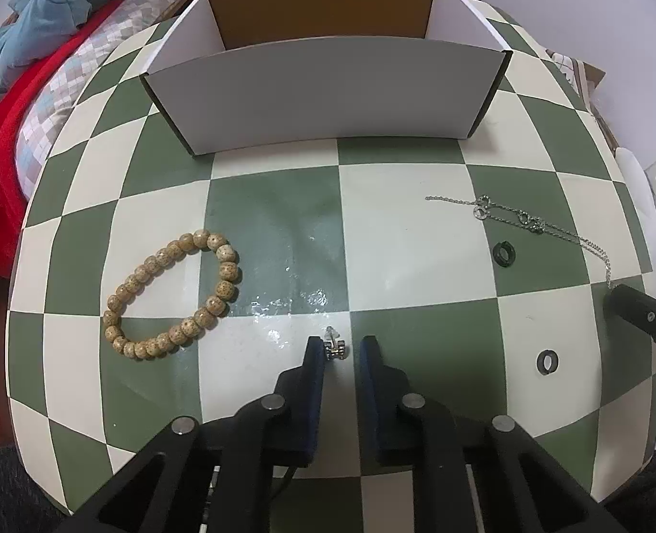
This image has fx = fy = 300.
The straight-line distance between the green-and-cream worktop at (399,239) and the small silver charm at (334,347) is 0.06 m.
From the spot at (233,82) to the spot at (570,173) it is 0.22 m.
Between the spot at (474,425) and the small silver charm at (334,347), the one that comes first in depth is the spot at (474,425).
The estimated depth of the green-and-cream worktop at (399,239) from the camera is 0.14 m.
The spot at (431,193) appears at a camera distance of 0.15 m.
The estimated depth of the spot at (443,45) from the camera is 0.10 m.
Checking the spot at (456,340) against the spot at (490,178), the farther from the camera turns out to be the spot at (490,178).
